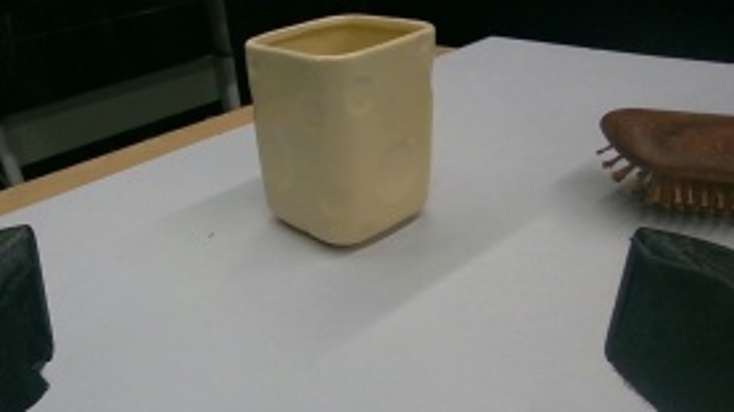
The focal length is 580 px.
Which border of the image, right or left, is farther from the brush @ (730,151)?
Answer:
left
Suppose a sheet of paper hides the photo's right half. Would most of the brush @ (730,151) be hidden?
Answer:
yes
